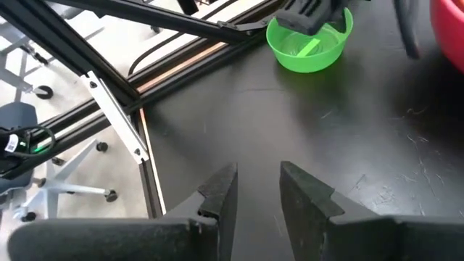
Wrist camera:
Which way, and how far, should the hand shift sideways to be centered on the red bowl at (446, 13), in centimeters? Close to 20.1 cm to the right.
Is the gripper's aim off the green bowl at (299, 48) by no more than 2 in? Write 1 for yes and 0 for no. 0
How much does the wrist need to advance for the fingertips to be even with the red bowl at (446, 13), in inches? The red bowl at (446, 13): 6.4 in.
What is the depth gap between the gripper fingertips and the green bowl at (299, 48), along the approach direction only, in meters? Approx. 0.338 m.
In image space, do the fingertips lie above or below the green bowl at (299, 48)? The fingertips appear below the green bowl at (299, 48) in the photo.
